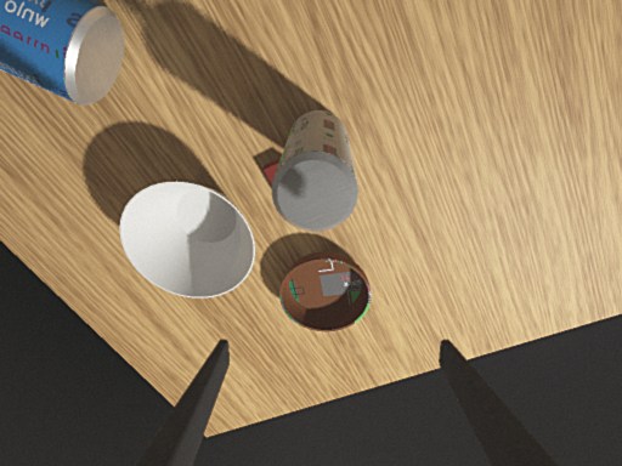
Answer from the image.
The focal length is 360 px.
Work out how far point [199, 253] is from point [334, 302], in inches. 6.4
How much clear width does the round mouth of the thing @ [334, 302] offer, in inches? 3.7
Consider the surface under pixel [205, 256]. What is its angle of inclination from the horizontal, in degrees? 64
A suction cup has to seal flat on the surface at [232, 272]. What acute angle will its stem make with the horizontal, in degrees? 26
